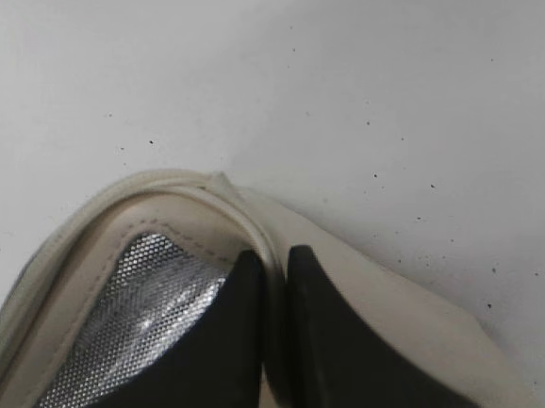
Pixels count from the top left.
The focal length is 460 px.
Between the surface at 345,390 and the surface at 473,360, the more distant from the lens is the surface at 473,360.
The surface at 422,28 is at a depth of 0.292 m.
The depth at the surface at 355,316 is 0.085 m.
From the look of it, the surface at 50,89 is 0.339 m from the camera.
A straight line from the surface at 160,44 to the surface at 50,89 would be 0.088 m long.
